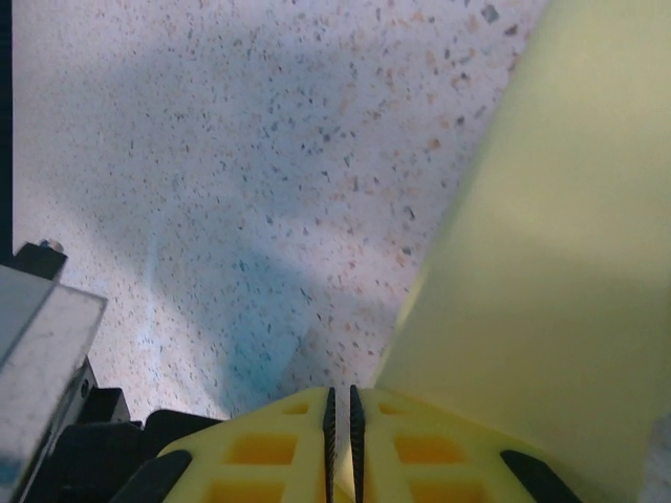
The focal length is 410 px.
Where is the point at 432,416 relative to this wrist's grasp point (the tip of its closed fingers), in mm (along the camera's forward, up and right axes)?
(-19, 5, 16)

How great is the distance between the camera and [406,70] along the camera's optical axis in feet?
0.374

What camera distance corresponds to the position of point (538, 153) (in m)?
0.083

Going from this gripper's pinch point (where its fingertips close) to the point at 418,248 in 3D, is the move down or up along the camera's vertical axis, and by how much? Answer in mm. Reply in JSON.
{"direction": "up", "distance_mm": 37}

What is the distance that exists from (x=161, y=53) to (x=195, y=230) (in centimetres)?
10.1

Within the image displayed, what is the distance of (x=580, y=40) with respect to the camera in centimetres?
7.9

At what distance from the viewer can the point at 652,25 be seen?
71 mm

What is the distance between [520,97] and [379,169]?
0.044 metres

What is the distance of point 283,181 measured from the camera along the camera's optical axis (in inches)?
5.99

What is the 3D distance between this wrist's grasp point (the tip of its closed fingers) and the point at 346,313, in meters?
0.043

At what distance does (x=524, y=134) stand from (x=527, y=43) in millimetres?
23

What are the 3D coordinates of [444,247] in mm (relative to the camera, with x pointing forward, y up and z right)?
(99, 2, 26)

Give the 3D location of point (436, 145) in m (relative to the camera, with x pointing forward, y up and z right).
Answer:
(0.109, 0.029, 0.026)

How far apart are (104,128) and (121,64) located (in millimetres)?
49

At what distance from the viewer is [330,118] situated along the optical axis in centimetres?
13.5

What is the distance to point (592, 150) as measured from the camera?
3.00 inches

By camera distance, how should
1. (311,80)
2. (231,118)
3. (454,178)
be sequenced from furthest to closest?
(231,118) > (311,80) > (454,178)

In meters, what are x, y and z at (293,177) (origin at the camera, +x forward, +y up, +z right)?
(0.149, 0.028, -0.016)

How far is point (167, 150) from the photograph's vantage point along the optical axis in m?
0.218

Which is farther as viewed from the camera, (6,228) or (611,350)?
(6,228)

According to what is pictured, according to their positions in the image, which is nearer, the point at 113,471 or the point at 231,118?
the point at 113,471

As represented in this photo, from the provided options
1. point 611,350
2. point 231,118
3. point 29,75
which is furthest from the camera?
point 29,75

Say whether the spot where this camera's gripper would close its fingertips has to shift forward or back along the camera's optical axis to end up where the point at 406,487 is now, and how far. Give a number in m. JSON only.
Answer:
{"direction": "back", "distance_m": 0.038}

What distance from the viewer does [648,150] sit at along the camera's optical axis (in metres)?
0.070

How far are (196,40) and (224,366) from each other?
6.03 inches

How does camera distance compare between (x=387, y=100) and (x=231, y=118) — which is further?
(x=231, y=118)
